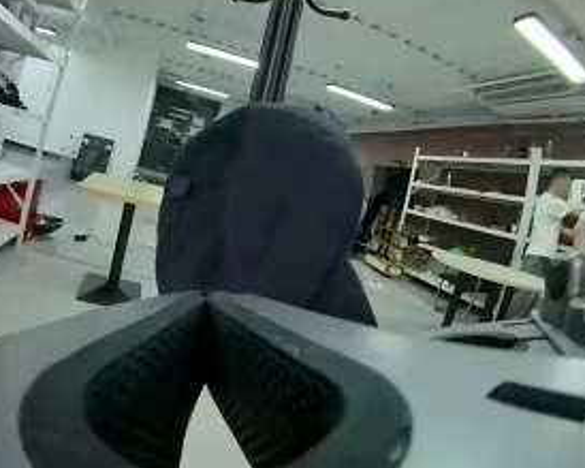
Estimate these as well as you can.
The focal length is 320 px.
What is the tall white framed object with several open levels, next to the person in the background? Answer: A shelving unit
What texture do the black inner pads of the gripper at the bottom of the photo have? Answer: Bumpy, ridged texture
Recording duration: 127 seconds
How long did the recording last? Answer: 127 seconds
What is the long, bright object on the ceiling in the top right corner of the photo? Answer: Light
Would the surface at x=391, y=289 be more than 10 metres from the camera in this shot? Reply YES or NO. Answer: NO.
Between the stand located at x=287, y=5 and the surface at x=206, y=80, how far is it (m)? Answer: Approximately 4.87 metres.
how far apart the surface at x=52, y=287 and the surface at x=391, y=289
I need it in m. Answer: Approximately 3.80 metres.
